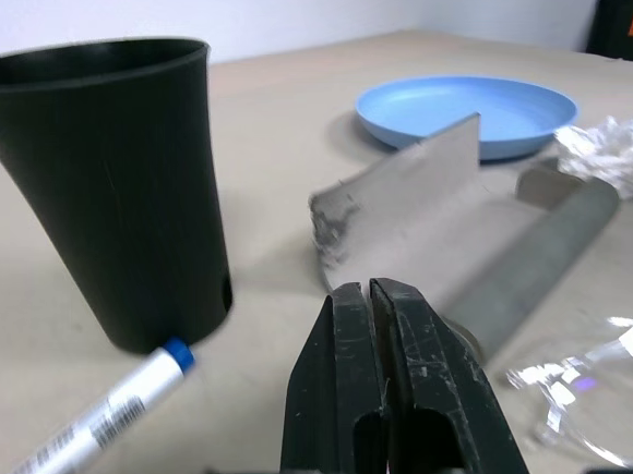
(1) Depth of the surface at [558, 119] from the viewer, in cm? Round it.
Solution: 35
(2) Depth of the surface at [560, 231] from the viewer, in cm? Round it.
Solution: 20
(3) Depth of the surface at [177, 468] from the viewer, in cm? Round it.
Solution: 14
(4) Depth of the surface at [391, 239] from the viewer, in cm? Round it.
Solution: 22
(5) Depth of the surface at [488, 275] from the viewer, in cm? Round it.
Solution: 18
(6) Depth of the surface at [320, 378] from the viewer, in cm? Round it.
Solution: 7
